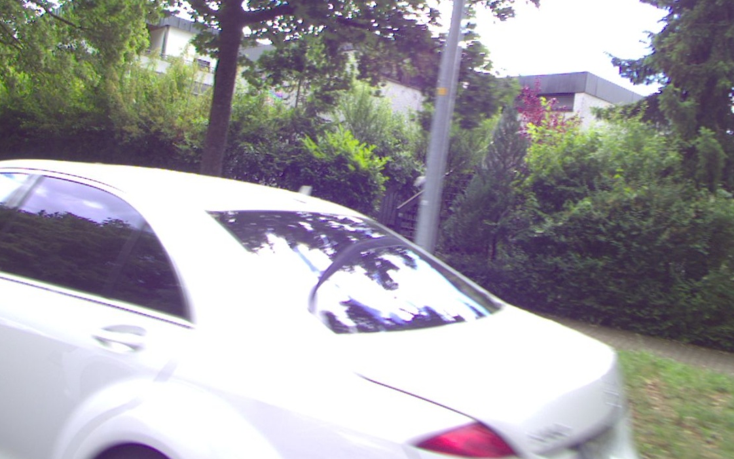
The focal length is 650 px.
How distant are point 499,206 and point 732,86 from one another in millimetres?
4310

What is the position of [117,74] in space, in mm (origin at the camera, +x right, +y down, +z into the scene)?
(-6070, -3649, 15717)

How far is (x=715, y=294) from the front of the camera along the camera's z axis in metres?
9.36

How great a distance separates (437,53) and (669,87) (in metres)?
6.74

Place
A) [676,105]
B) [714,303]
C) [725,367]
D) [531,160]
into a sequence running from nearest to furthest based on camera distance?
[725,367]
[714,303]
[676,105]
[531,160]

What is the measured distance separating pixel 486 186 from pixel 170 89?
305 inches

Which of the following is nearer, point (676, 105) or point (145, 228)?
point (145, 228)

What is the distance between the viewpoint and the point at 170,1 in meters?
7.17

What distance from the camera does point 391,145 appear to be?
15.4 m

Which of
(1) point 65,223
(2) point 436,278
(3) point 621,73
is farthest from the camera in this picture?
(3) point 621,73

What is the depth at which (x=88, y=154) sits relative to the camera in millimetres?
16835

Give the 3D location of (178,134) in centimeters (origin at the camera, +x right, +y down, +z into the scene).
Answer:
(-432, -211, 1479)

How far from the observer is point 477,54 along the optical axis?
6.29 metres

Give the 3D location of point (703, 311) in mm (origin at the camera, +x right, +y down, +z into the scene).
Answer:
(4923, 1141, 9403)

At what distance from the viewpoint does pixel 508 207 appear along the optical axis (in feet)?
36.8

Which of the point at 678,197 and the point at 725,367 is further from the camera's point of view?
the point at 678,197

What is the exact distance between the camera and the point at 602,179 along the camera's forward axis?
11201 mm

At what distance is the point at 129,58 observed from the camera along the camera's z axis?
15.7 meters

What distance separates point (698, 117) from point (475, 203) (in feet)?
13.7

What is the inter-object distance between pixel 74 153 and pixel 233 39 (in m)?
11.2

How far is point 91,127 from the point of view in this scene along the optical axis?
16.3 m

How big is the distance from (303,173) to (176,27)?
1800 cm

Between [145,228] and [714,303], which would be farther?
[714,303]
